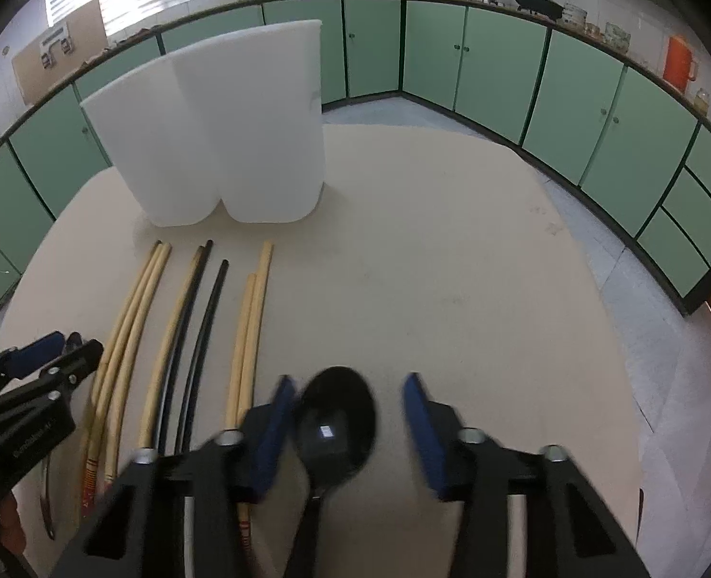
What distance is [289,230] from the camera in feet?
0.586

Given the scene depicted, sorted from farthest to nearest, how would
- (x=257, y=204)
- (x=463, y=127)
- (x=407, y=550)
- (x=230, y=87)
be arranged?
(x=463, y=127), (x=257, y=204), (x=230, y=87), (x=407, y=550)

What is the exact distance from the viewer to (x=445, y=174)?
21.6 cm

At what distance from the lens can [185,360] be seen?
0.129m

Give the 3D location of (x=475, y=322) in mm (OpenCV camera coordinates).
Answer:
(60, 16, 139)

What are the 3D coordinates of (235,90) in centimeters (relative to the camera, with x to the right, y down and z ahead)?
(-5.2, -9.0, 10.2)

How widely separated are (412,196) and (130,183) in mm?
200

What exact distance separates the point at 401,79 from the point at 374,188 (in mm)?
1958

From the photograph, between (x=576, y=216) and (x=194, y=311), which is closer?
(x=194, y=311)

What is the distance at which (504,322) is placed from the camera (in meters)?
0.138

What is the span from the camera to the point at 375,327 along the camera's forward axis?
138 millimetres

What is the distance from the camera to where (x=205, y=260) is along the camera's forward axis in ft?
0.543

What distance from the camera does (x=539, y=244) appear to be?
17.2cm

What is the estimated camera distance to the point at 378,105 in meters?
1.586

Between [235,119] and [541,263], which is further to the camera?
[541,263]

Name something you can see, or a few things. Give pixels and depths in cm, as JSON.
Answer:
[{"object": "black plastic spoon", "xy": [336, 430], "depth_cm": 9.4}]

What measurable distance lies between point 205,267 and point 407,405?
0.455ft

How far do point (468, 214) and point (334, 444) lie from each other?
16.5cm
